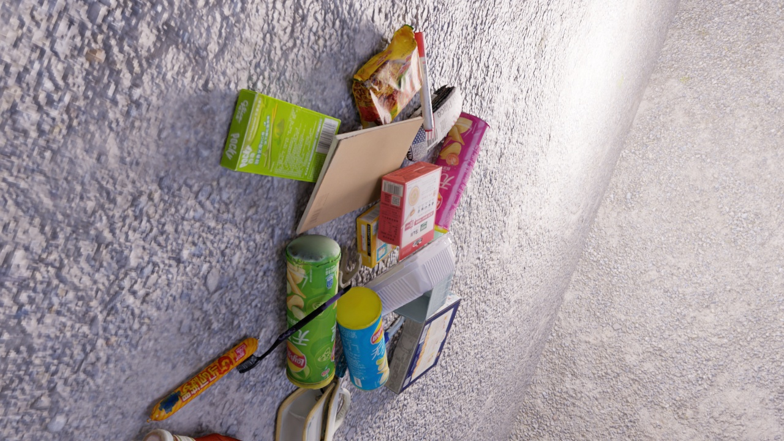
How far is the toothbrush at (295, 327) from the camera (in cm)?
71.9
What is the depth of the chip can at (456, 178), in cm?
100.7
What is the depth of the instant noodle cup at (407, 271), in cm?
89.1
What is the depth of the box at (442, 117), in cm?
91.1
